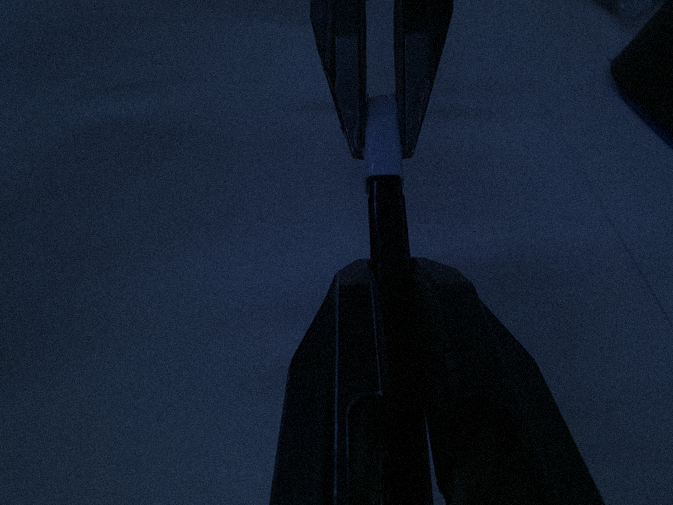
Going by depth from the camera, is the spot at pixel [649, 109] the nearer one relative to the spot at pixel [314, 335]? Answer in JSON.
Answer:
{"value": false}
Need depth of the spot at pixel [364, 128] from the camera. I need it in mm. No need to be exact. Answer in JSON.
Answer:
{"value_mm": 108}
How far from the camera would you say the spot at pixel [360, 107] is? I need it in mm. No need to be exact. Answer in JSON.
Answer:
{"value_mm": 107}
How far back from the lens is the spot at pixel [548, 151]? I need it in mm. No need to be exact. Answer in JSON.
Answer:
{"value_mm": 312}
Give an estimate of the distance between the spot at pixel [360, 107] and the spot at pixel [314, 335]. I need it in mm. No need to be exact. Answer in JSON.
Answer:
{"value_mm": 64}
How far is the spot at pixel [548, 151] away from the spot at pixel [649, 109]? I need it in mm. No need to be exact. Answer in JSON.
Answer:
{"value_mm": 87}
